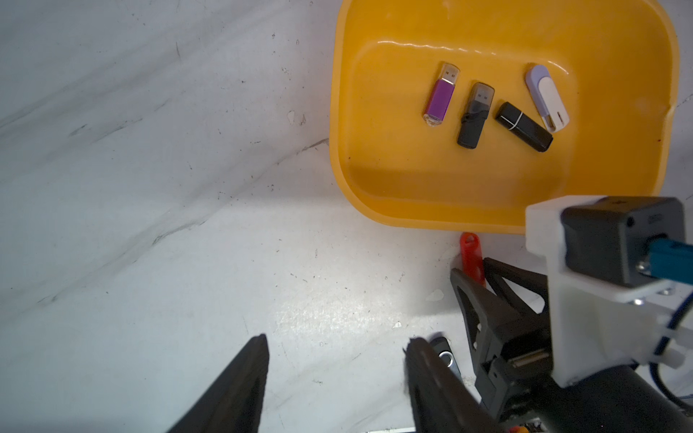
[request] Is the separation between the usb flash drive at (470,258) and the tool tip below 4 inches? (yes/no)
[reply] no
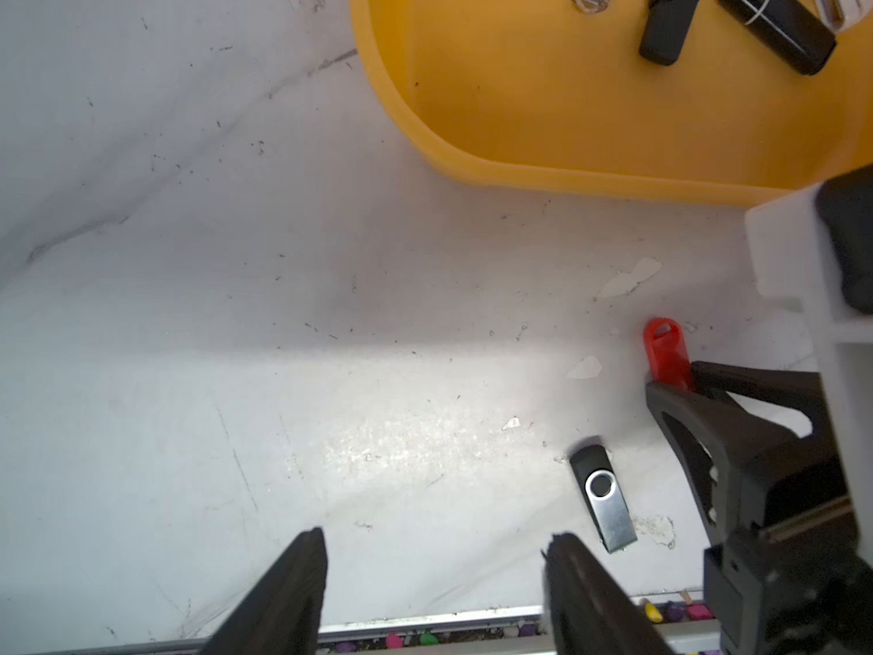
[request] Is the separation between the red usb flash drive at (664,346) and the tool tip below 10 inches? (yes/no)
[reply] yes
